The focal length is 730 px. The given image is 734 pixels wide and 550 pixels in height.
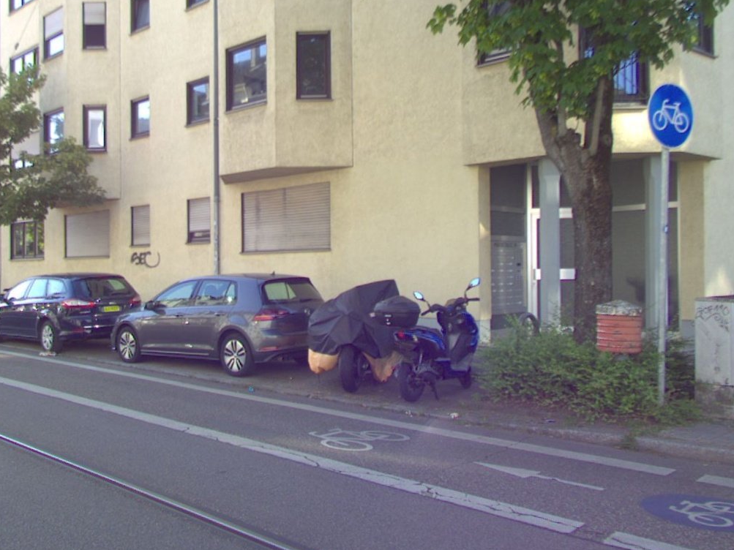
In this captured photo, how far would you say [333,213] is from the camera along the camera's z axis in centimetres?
1388

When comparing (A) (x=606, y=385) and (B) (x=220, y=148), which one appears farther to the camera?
(B) (x=220, y=148)

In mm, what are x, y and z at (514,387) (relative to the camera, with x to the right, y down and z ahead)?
(1463, 1112, 7906)

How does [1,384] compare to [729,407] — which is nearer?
[729,407]

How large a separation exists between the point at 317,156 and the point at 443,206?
8.54 feet

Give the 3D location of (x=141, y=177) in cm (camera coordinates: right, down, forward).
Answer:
(-570, -243, 1787)

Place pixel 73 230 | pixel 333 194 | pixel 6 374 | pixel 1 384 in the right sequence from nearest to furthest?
1. pixel 1 384
2. pixel 6 374
3. pixel 333 194
4. pixel 73 230

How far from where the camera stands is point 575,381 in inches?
297

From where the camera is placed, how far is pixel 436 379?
8.20 meters

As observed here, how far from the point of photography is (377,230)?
1329cm

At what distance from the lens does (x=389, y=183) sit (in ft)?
42.9

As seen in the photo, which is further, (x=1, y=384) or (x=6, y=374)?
(x=6, y=374)

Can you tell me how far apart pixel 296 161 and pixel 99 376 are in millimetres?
5381

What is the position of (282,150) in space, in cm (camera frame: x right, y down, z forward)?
(-156, -224, 1342)

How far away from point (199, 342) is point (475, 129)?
5.35m

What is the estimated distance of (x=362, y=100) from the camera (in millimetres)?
13417

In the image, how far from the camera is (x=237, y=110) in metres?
14.2

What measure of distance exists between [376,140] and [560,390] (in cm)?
679

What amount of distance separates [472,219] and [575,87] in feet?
16.2

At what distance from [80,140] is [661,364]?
15624 millimetres

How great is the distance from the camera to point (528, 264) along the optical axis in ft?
43.7

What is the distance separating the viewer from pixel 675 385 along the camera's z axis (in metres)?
7.37

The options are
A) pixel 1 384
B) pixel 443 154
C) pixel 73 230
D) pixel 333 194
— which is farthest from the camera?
pixel 73 230
